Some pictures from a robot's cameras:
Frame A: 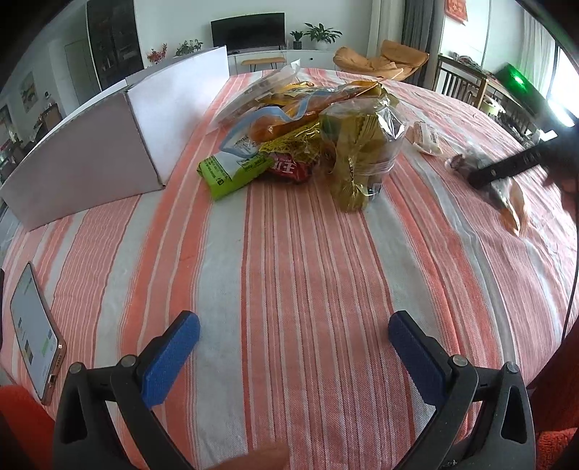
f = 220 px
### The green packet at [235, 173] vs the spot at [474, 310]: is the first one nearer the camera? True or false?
False

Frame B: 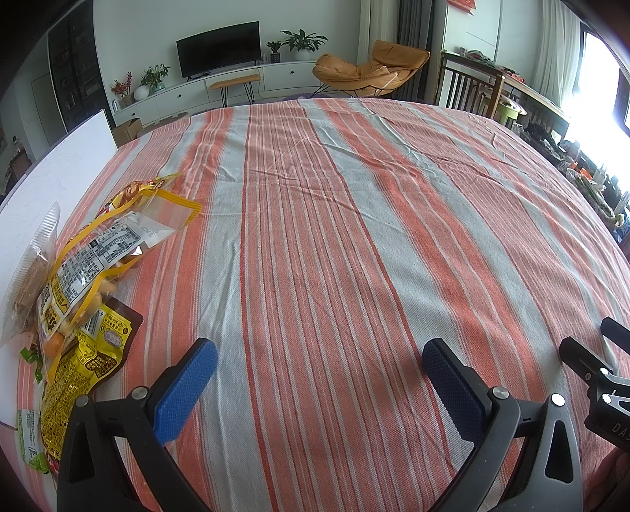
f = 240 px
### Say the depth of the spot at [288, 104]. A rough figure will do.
Approx. 234 mm

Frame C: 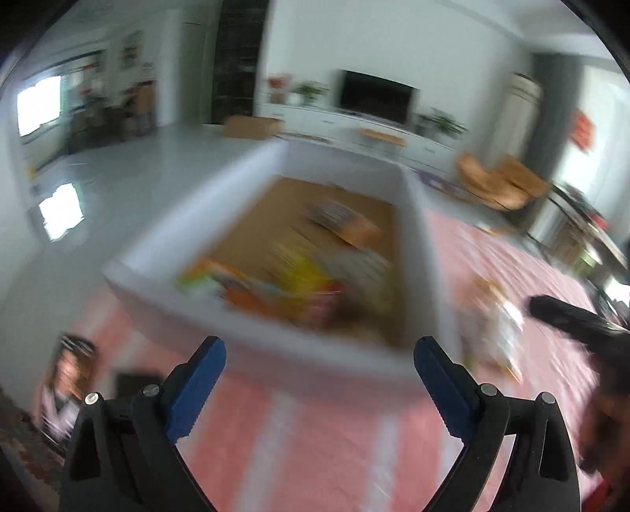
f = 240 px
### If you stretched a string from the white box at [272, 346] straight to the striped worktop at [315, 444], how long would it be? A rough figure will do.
Approx. 117 mm

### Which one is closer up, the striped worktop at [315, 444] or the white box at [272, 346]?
The white box

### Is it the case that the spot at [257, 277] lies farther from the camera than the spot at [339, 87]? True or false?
False

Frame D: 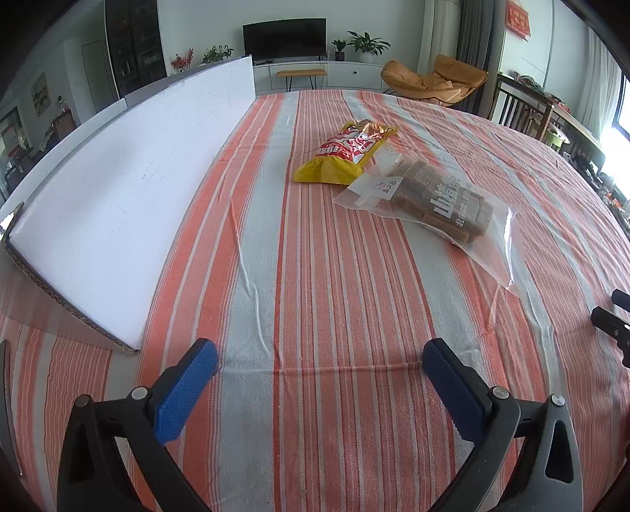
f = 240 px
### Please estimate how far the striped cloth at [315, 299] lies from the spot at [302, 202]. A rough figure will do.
Approx. 84 mm

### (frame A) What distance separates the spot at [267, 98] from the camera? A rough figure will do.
Approx. 215 mm

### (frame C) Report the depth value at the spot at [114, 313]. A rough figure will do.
Approx. 228 mm

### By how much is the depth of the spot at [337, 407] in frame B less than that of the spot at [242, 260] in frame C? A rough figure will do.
247 mm

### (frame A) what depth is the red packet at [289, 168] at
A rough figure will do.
Approx. 175 mm

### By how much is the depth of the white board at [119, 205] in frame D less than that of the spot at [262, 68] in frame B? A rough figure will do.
1724 mm

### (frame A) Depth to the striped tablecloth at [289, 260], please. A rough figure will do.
Approx. 140 mm

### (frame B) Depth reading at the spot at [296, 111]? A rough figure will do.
Approx. 216 mm

